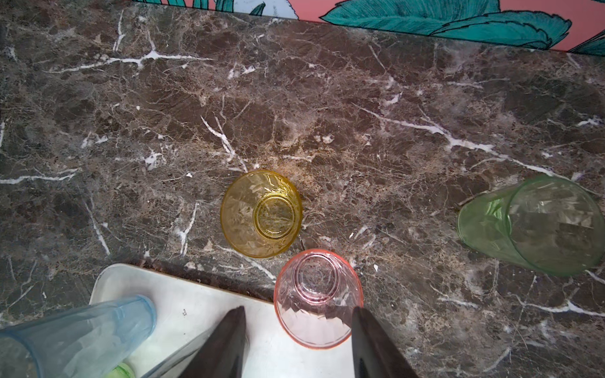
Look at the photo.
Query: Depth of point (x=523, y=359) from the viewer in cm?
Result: around 27.2 centimetres
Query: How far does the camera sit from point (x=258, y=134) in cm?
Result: around 32.7 centimetres
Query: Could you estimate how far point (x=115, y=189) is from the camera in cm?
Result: around 32.4 centimetres
